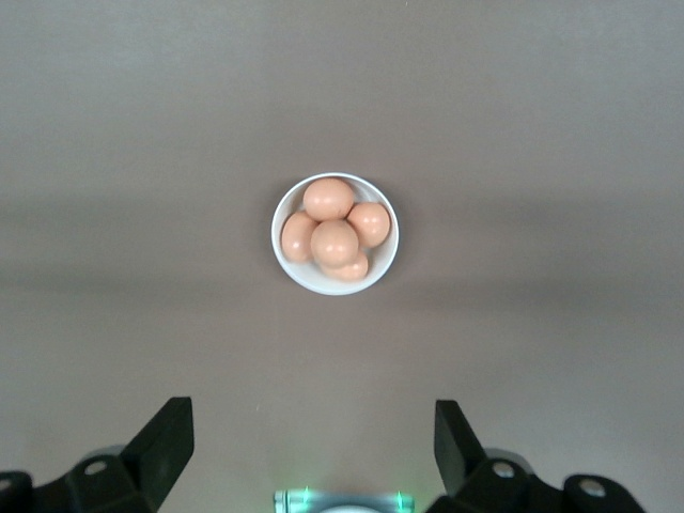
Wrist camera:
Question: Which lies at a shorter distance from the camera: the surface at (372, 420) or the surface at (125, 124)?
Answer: The surface at (125, 124).

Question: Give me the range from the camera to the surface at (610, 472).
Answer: 54.3 centimeters.

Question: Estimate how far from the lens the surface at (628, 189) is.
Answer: 41.1 centimeters.

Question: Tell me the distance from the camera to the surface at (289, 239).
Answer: 39.0 centimeters.

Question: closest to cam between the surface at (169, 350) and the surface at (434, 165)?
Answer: The surface at (434, 165).

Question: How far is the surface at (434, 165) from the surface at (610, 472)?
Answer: 47.9 centimeters.

